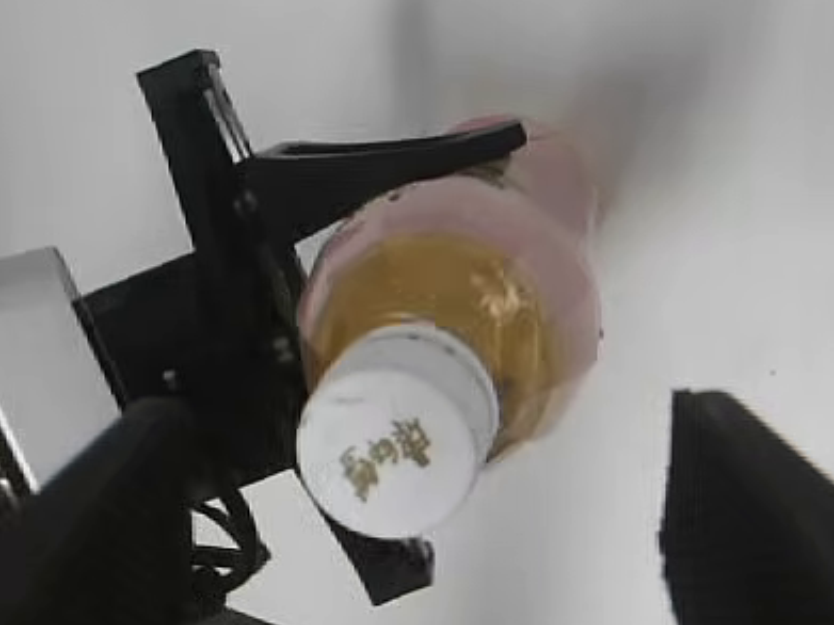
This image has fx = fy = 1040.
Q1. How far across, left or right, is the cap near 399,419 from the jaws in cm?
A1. left 0.4 cm

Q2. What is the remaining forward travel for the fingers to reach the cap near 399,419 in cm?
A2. 4.1 cm

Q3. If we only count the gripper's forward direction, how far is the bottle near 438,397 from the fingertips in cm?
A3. 4.0 cm

